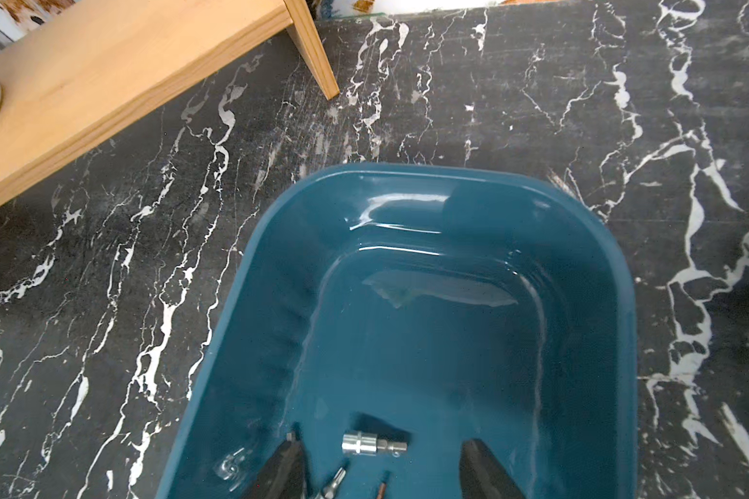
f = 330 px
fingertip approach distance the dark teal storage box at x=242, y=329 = 7.0 centimeters
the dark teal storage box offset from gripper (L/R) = left by 7.1 centimeters
